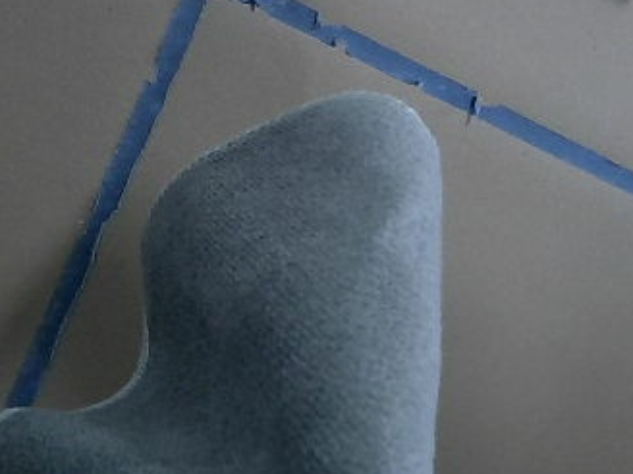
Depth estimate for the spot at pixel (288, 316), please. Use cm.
20.6 cm
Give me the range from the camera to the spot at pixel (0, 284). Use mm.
328 mm
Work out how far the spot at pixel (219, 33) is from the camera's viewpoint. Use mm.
339 mm
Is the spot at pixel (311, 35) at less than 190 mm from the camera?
No
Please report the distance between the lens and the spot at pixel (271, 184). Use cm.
23.6 cm
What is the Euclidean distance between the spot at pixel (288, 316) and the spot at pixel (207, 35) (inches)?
6.5 in
